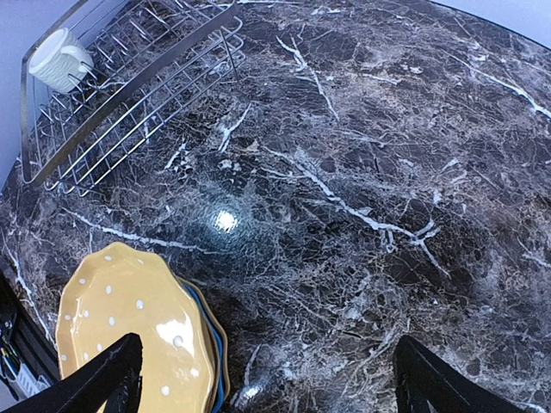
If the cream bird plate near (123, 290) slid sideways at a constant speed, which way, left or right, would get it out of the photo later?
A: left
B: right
B
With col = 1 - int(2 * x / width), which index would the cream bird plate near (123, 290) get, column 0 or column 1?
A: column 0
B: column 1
B
